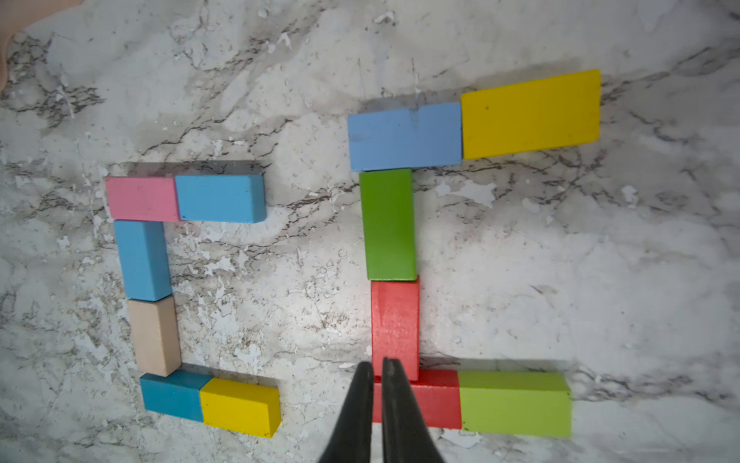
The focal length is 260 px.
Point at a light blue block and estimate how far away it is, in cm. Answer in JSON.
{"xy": [399, 139], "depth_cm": 13.9}
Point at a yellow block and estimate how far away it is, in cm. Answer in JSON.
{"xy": [538, 114], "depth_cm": 12.4}
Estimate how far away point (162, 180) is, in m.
0.174
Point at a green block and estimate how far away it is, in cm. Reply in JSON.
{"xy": [510, 402], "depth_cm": 15.4}
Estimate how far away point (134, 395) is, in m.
0.241
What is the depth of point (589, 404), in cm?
15.8
